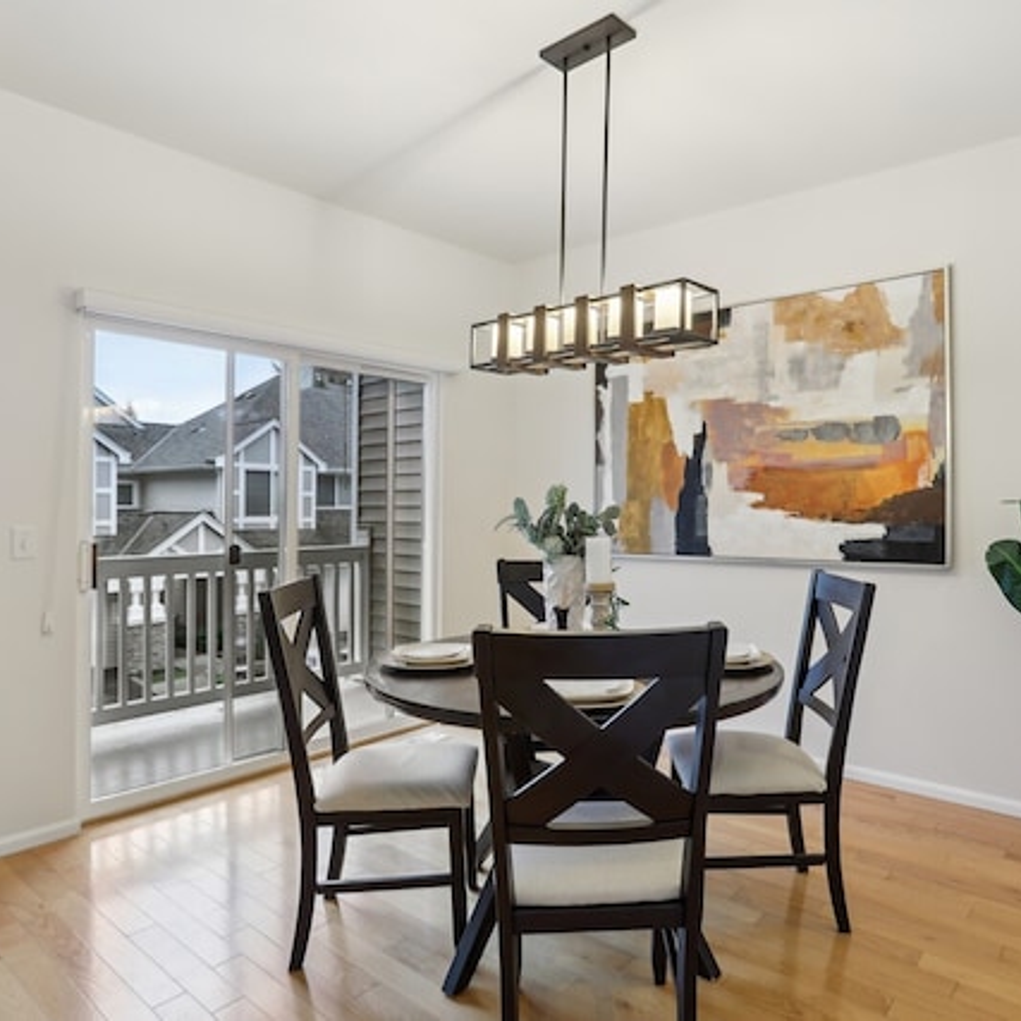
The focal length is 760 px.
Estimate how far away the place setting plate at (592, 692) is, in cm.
191.3
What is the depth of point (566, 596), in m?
2.46
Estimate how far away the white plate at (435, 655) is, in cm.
227.2
